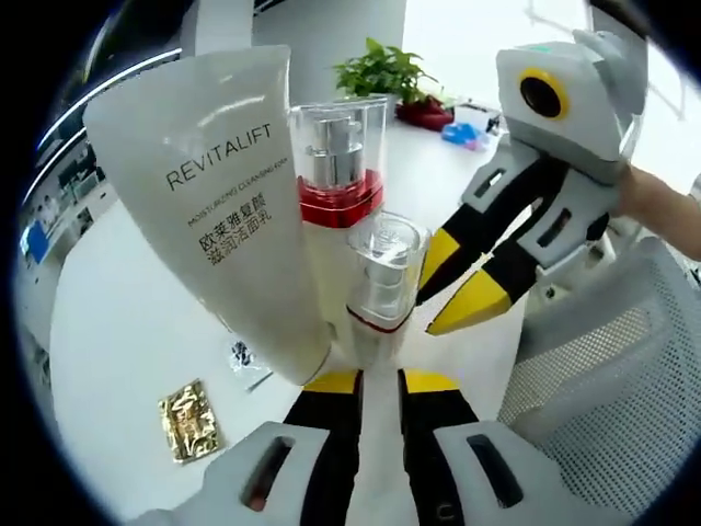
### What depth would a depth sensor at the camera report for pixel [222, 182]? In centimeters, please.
4.4 cm

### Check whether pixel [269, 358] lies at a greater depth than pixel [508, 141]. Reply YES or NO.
NO

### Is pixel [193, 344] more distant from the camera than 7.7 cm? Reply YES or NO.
YES

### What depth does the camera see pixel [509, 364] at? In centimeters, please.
16.5 cm

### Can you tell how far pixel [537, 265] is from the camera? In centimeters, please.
8.9 cm

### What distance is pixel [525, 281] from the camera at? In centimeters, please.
9.2 cm

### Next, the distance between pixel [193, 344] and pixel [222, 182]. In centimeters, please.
19.9 cm

